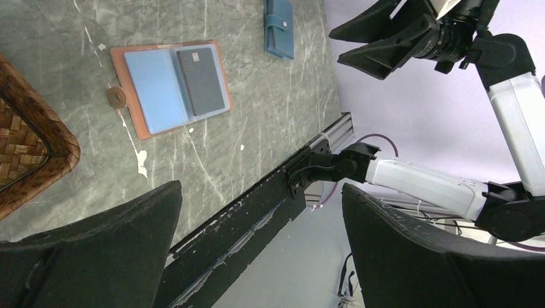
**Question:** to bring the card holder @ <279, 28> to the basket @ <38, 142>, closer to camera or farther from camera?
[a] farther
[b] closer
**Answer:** [b] closer

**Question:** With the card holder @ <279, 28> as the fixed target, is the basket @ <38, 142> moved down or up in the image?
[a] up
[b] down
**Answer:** [a] up

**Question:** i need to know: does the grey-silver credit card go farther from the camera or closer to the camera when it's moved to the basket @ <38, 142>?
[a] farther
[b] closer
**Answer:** [b] closer

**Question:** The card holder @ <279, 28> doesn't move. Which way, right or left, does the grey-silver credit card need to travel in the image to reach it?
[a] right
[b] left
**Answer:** [a] right

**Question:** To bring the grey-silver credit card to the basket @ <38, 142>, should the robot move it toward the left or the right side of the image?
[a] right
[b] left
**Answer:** [b] left

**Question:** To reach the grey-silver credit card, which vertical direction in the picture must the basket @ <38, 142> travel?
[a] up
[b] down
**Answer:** [a] up

